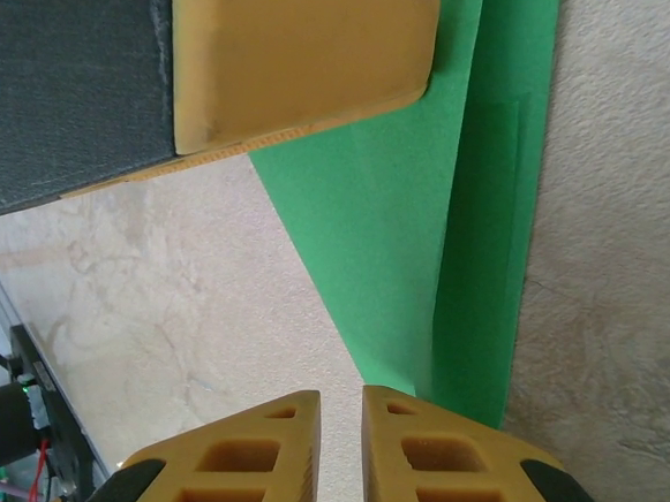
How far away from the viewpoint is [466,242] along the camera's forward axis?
8.7cm

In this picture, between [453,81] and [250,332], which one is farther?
[250,332]

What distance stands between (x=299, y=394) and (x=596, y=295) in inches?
2.19

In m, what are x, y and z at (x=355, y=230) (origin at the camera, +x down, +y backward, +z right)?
(-0.005, -0.107, 0.005)

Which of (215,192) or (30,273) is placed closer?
(215,192)

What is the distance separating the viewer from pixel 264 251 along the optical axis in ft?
0.46

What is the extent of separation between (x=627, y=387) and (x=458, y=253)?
35 mm

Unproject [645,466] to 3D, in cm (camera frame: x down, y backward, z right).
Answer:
(3.5, -7.3, 5.0)

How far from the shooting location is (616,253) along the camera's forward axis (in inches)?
2.80

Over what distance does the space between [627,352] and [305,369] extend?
0.08 meters

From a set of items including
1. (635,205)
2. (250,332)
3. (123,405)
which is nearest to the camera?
(635,205)

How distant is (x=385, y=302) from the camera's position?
104 mm

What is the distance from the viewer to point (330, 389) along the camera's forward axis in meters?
0.13

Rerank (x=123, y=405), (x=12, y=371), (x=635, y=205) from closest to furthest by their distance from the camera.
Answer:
(x=635, y=205)
(x=123, y=405)
(x=12, y=371)

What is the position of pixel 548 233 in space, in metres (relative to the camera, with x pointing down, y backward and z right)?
(-0.003, -0.078, 0.037)

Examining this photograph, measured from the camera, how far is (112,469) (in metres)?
0.30

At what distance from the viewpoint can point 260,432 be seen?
7.3 centimetres

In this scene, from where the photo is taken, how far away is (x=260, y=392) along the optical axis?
152 mm

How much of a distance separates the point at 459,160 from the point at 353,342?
0.178ft

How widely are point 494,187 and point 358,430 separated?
75mm

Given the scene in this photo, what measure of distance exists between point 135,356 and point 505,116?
217 millimetres

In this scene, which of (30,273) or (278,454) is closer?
(278,454)

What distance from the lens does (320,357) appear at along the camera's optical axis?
0.418ft
